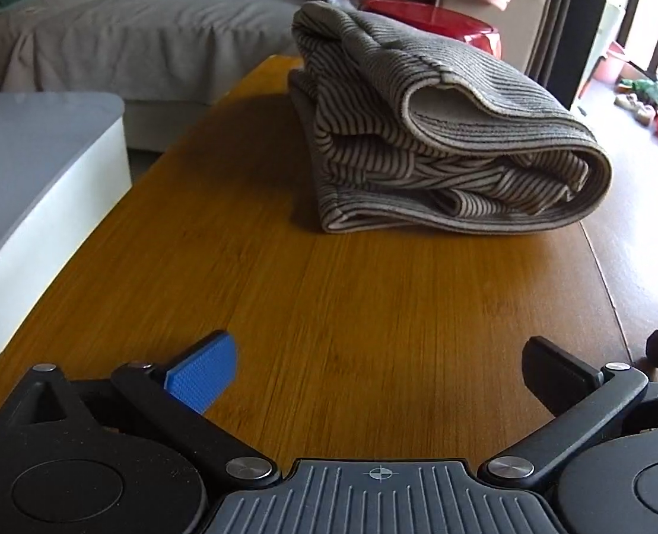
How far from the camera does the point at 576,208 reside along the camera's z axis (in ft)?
0.782

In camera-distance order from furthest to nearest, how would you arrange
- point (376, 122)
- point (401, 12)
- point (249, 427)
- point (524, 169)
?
point (401, 12), point (524, 169), point (376, 122), point (249, 427)

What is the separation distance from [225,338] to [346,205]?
0.331 ft

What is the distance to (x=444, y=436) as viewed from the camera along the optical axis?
5.80 inches

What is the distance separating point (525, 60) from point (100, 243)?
3.091 feet

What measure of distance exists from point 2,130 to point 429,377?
0.683m

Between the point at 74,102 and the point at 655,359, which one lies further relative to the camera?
the point at 74,102

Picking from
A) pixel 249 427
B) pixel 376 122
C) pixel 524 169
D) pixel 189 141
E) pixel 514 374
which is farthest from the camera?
pixel 189 141

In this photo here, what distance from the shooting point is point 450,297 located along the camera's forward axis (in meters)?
0.200

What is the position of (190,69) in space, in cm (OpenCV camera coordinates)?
(-34.3, -46.2, 95.1)

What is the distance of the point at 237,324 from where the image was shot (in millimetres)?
177

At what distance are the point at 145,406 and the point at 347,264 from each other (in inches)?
5.54

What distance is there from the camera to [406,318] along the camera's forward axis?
0.188 metres

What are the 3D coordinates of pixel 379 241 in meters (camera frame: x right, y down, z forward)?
(0.025, -0.013, 0.224)

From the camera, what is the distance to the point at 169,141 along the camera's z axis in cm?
110.5

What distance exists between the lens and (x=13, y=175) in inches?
17.24

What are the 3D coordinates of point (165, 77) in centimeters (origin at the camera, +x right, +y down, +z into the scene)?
(-41.5, -45.5, 97.5)

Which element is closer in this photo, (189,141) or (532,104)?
(532,104)

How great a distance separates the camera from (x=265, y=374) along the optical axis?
0.528 ft

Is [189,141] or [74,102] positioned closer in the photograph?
[189,141]

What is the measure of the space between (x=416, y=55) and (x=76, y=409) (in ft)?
0.594

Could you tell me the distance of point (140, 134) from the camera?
1.102m

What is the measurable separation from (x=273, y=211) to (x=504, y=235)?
13.0cm
